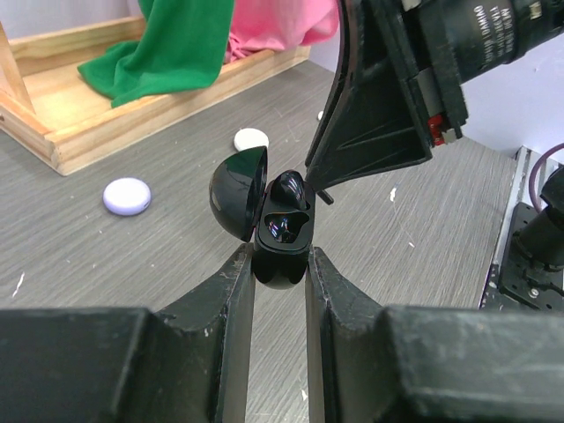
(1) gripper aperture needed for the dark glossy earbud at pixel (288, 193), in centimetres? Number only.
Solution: 1.3
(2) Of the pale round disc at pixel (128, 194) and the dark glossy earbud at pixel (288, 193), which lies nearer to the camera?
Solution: dark glossy earbud
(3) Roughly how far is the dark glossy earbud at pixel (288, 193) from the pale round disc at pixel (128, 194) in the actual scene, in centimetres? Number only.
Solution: 30.1
